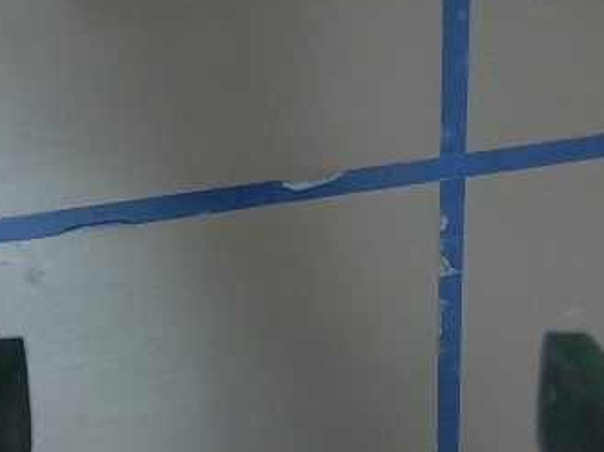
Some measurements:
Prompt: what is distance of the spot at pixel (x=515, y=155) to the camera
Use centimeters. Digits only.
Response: 32.5

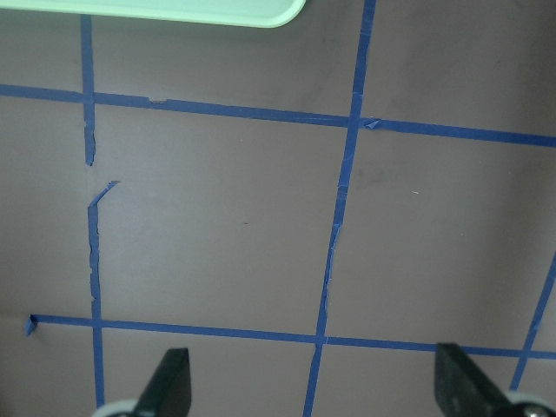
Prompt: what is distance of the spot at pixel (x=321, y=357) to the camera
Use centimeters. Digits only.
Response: 45.4

